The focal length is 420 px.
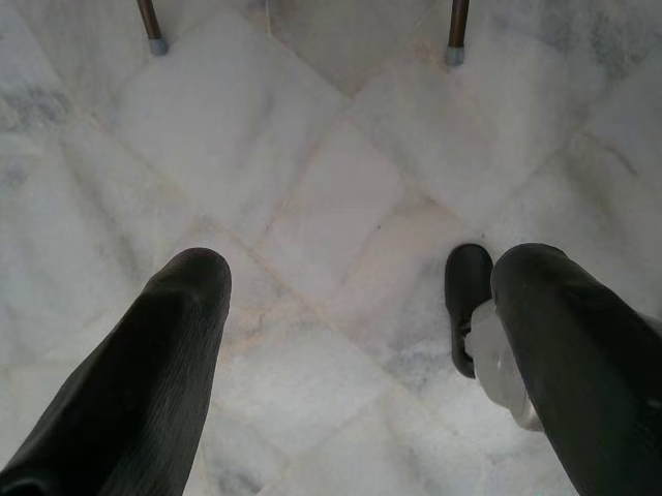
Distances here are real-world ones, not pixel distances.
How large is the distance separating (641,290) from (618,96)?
26.8cm

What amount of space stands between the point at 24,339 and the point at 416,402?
68.7 cm

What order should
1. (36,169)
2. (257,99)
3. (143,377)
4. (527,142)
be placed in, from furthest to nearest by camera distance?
(36,169) → (257,99) → (527,142) → (143,377)

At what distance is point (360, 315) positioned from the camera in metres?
0.633

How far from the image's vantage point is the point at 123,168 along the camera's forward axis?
2.243ft

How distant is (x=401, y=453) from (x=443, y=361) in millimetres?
157

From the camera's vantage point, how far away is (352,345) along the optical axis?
63.7 cm

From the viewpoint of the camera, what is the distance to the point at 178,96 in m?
0.661

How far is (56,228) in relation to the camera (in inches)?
28.08

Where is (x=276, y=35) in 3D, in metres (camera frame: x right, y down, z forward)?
(-0.089, -0.327, 0.644)

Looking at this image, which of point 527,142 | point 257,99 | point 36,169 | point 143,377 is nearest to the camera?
point 143,377

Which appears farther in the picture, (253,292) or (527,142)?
(253,292)

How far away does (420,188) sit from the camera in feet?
2.005

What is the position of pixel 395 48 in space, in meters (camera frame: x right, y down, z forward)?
(0.090, -0.291, 0.611)

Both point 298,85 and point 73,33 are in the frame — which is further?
point 73,33

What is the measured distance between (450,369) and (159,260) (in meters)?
0.486

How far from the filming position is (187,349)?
0.072 m

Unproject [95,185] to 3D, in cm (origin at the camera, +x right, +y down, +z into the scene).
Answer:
(-39.7, -10.3, 69.4)

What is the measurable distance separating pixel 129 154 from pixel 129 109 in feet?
0.239

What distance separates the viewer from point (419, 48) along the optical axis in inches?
23.85

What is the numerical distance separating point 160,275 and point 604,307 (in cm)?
8.3

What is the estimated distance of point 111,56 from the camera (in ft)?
2.249
